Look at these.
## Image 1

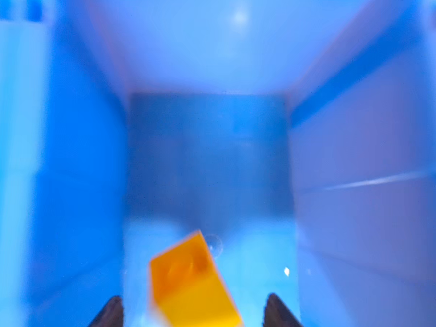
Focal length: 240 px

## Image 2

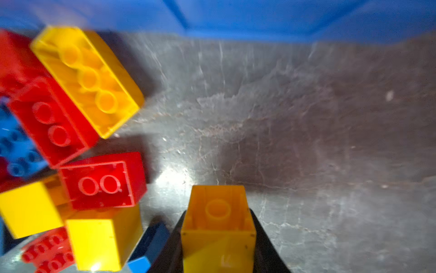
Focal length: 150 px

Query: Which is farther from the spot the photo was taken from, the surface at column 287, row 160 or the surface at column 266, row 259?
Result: The surface at column 287, row 160, it's more distant.
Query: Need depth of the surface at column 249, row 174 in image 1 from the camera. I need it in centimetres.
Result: Around 18.9 cm.
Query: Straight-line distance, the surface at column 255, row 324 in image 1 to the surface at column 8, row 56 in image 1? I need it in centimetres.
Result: Best guess: 19.3 cm.
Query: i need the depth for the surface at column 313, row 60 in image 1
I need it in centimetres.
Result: The surface at column 313, row 60 in image 1 sits about 16.1 cm away.
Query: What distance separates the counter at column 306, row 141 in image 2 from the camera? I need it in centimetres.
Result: Roughly 11.7 cm.
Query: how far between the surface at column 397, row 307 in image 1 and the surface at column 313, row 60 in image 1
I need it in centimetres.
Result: Best guess: 12.6 cm.
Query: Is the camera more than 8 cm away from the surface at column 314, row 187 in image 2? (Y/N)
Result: Y.
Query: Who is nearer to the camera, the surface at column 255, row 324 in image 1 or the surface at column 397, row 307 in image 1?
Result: Pretty sure it's the surface at column 397, row 307 in image 1.
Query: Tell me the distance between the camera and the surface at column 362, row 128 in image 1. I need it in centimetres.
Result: Roughly 12.2 cm from the viewpoint.
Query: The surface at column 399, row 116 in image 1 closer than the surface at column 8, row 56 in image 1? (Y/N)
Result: N.
